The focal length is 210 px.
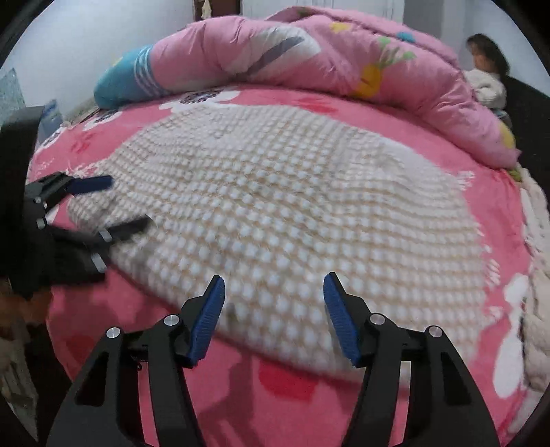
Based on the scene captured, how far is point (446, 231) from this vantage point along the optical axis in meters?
0.148

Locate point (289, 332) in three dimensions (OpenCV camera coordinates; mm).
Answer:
(11, 68, 125)

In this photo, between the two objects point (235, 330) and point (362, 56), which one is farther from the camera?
point (362, 56)

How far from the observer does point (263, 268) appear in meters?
0.135

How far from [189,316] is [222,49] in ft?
2.180

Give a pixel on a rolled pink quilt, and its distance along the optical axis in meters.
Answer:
[309,58], 0.423 meters

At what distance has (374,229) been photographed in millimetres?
150

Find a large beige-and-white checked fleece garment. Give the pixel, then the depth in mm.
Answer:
(292, 206), 159 mm

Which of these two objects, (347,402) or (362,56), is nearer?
(347,402)

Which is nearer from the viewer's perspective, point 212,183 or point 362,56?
point 212,183

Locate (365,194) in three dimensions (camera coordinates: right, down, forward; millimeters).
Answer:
(79, -28, 168)

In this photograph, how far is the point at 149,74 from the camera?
46.3 cm

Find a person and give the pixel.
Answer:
[486, 76]

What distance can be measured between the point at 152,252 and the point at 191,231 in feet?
0.129

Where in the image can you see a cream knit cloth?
(540, 327)

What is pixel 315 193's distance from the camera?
6.60 inches

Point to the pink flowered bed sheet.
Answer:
(289,389)

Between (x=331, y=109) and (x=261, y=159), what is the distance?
0.347 meters

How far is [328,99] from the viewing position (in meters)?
0.461

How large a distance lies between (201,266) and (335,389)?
13.2cm

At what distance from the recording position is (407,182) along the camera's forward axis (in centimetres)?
17.6

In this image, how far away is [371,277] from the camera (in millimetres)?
131
